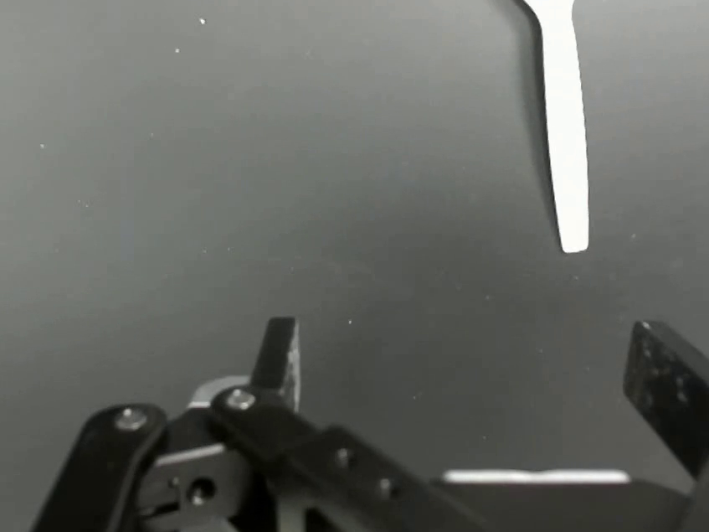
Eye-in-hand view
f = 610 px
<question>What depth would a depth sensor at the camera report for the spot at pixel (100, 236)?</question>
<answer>Roughly 0.268 metres</answer>
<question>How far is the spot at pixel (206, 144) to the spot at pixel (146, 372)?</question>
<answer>Roughly 0.108 metres</answer>
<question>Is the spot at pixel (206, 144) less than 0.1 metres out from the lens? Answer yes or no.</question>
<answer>No</answer>
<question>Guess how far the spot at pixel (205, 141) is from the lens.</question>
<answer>Roughly 0.256 metres</answer>
